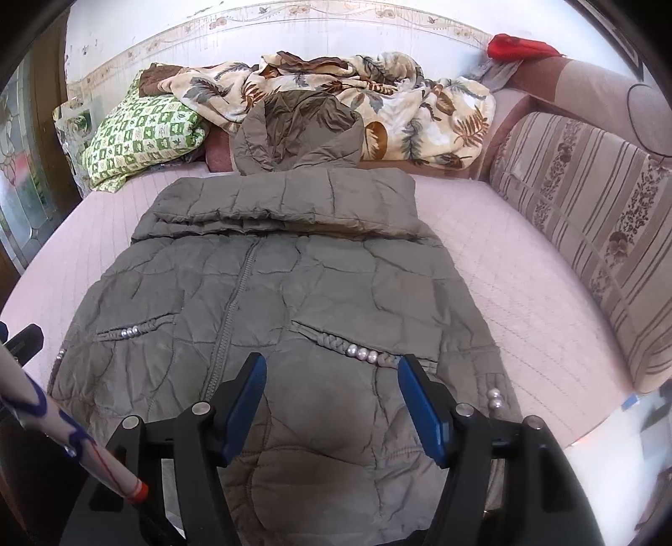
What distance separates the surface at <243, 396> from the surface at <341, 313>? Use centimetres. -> ~16.8 centimetres.
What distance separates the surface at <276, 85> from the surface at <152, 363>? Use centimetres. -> ~74.1 centimetres.
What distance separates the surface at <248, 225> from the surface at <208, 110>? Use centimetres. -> ~44.9 centimetres.
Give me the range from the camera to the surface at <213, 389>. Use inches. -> ~7.4 inches.
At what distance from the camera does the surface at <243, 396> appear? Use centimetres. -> ~8.2 centimetres.
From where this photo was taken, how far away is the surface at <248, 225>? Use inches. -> ~13.9 inches.
